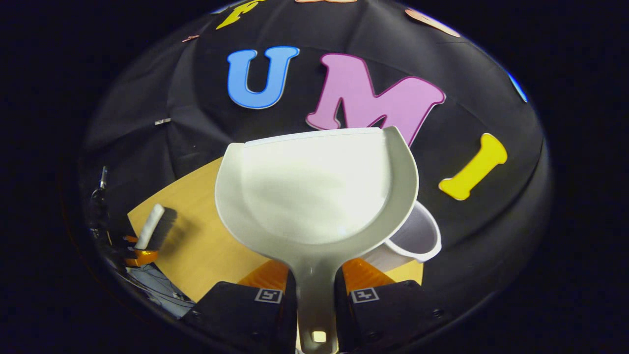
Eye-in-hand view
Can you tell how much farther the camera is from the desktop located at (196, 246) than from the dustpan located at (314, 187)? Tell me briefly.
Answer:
Around 161 mm, I think.
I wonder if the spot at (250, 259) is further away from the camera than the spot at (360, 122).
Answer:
no
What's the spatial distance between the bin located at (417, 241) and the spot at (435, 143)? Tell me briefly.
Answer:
~323 mm
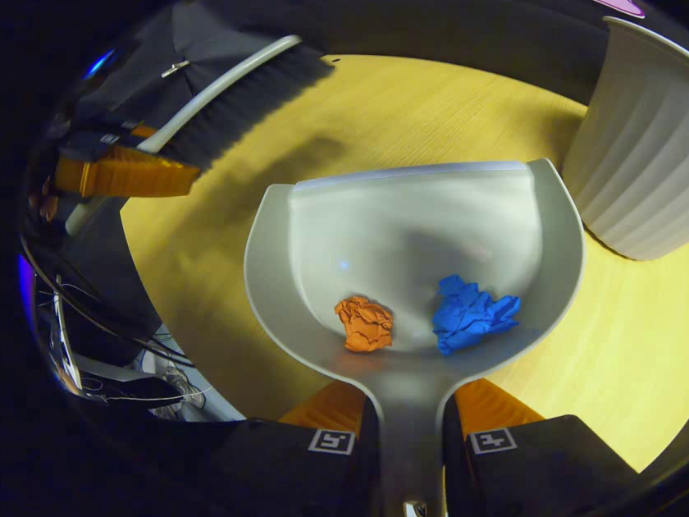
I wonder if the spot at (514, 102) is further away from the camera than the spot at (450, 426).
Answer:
yes
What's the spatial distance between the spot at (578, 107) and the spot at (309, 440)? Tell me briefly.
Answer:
~506 mm
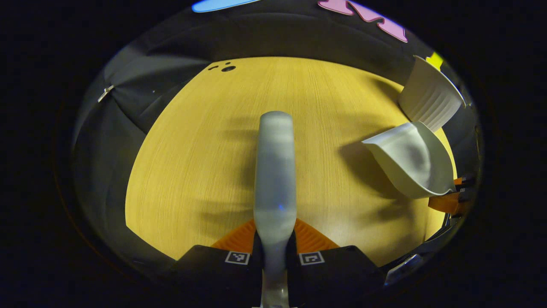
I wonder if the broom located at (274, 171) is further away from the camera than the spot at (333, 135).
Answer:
no
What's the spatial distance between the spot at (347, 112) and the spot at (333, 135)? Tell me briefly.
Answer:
~89 mm
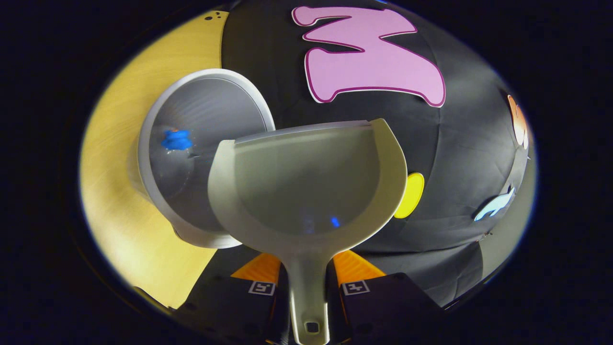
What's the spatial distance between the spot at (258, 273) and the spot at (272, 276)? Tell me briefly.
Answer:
~11 mm
